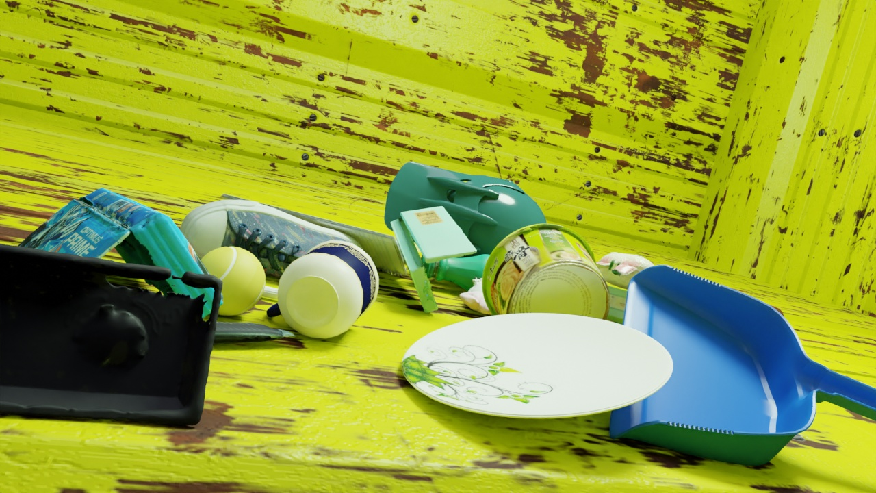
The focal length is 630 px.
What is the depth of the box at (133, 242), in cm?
55.1
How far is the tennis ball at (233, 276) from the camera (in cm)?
59.1
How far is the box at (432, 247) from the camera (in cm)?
84.9
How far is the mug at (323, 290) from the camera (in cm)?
60.3
